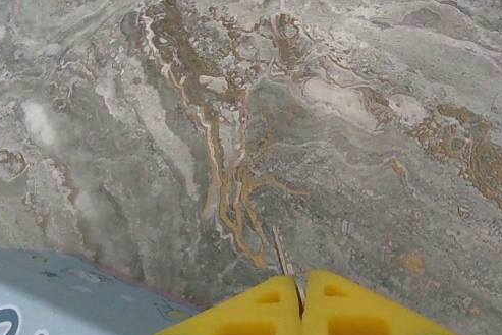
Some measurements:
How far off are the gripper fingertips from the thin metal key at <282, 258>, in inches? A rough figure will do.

about 3 inches

